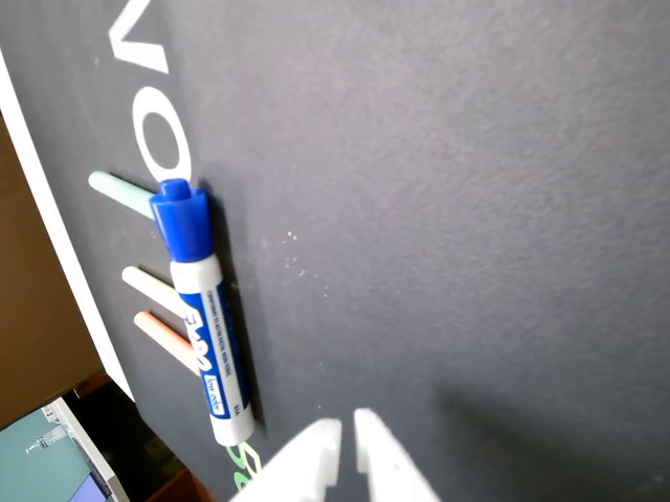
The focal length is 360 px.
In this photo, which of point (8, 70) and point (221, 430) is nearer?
point (221, 430)

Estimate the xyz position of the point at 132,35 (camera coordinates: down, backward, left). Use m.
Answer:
(-0.076, -0.124, 0.069)

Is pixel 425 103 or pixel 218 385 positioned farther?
pixel 218 385

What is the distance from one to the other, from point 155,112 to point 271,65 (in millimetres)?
66

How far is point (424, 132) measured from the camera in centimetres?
7.1

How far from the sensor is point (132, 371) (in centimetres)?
31.5

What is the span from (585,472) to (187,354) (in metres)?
0.169

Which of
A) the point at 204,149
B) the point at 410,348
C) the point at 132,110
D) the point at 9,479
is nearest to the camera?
the point at 410,348

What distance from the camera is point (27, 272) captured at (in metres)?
0.415

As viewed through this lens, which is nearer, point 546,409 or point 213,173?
point 546,409

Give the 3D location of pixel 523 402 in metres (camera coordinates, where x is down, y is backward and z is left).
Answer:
(0.032, -0.079, -0.041)

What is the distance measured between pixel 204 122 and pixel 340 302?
0.234 feet

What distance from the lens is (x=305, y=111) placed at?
8.8 centimetres

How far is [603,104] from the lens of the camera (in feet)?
0.172

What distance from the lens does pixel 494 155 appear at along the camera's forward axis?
0.211 feet

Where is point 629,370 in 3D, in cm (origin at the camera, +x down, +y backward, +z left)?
(2.0, -6.3, -5.2)

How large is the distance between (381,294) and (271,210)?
1.67 inches

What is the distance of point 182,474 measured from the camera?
1.584 meters

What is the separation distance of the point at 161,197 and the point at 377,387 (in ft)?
0.304

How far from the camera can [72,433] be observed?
1.556 m

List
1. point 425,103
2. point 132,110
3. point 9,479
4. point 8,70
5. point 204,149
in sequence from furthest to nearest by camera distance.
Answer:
1. point 9,479
2. point 8,70
3. point 132,110
4. point 204,149
5. point 425,103

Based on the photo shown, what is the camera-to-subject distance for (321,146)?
0.292 ft

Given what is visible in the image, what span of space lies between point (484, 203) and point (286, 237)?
60mm
